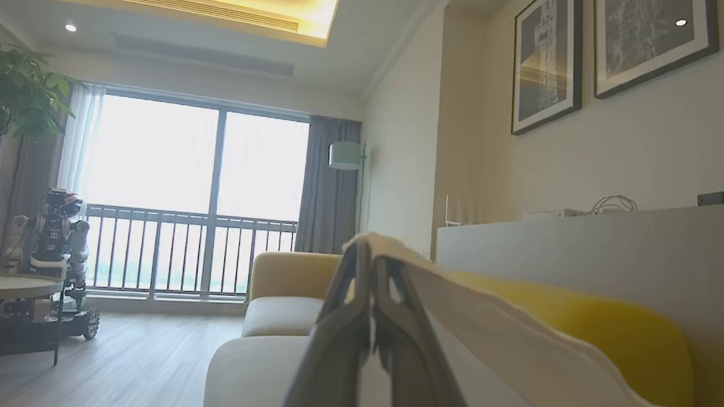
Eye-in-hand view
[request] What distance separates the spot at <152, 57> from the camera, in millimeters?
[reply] 3420 mm
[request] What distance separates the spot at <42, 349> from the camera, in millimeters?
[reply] 2149 mm
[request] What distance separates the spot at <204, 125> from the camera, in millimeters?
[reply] 3578 mm
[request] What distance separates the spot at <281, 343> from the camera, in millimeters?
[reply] 1441 mm
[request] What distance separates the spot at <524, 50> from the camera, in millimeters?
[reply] 1847 mm
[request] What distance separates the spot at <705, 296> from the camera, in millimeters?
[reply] 706 mm
